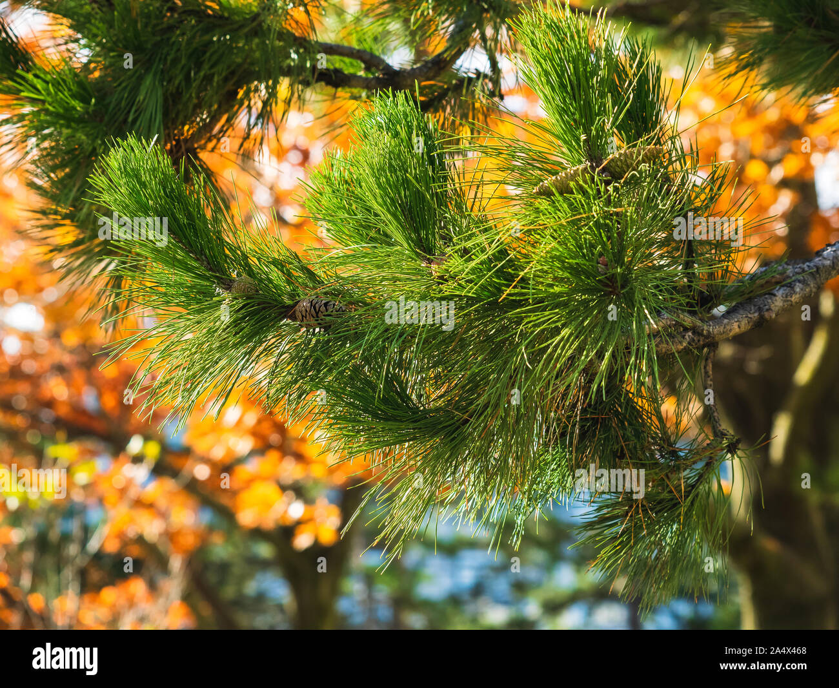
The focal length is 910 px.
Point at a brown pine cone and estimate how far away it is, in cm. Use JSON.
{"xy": [632, 159], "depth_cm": 86.8}
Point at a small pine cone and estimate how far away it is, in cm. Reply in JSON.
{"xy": [564, 181], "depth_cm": 87.3}
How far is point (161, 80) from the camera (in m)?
1.208
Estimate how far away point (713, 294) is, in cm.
102.0
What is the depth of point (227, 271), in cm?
95.3
